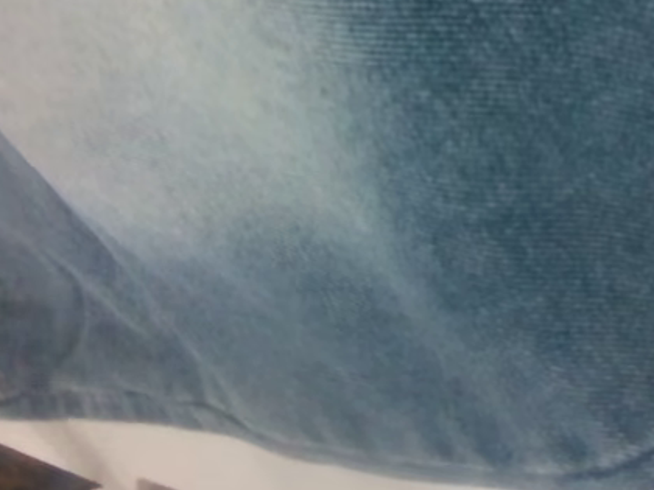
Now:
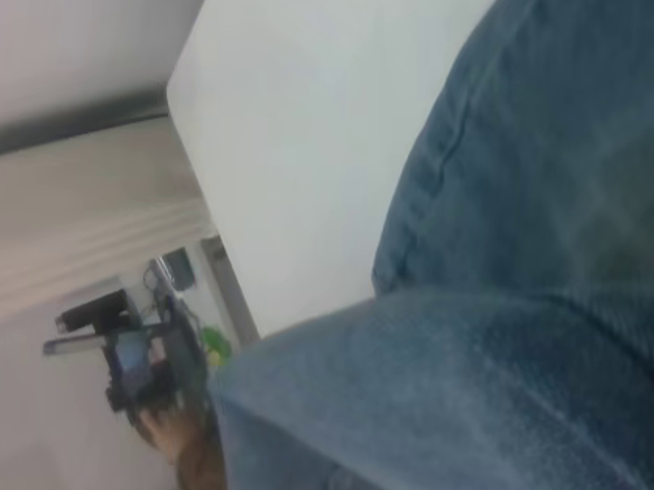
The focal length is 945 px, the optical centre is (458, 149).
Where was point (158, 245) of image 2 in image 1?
out of view
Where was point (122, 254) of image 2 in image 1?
out of view
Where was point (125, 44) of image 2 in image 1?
out of view
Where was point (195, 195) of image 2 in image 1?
out of view
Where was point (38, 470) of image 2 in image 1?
out of view
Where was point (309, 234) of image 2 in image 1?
out of view
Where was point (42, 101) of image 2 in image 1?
out of view
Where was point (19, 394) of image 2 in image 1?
out of view
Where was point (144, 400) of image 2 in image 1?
out of view
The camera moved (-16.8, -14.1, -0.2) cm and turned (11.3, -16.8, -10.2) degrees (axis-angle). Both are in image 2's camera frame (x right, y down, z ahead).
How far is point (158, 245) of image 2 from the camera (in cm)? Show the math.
In image 1: out of view, so can't triangulate
Depth ~ 99.1 cm
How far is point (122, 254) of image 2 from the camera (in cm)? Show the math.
In image 1: out of view, so can't triangulate
Depth ~ 96.3 cm
